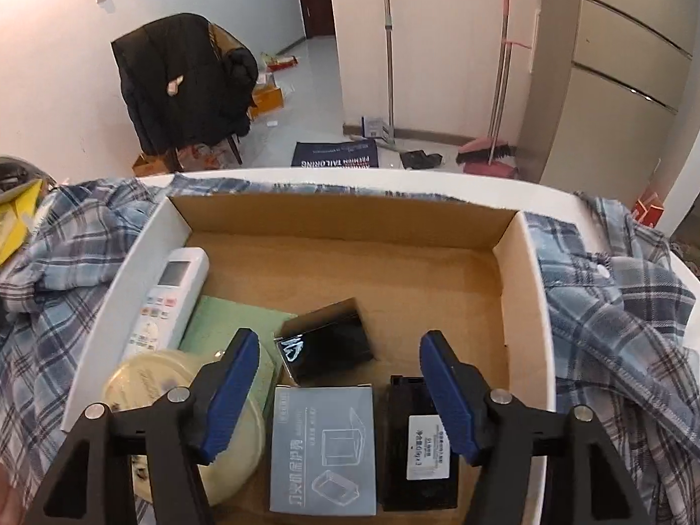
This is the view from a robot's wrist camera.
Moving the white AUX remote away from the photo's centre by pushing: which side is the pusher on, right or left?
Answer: right
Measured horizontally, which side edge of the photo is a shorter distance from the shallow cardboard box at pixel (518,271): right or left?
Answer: right
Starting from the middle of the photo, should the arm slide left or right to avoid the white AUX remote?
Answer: right
